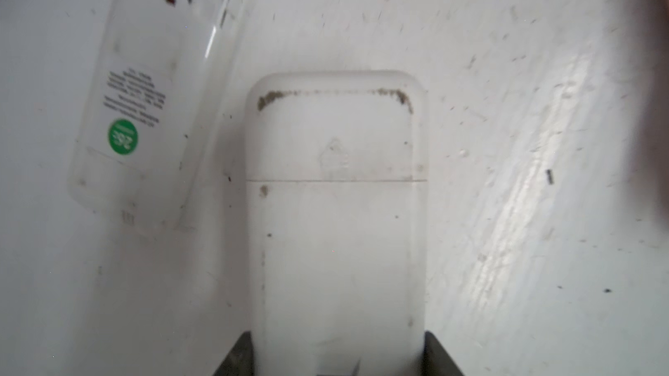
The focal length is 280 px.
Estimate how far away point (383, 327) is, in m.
0.081
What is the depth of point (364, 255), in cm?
8.0
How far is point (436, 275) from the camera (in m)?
0.128
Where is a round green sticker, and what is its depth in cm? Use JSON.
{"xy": [121, 130], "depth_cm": 12.4}
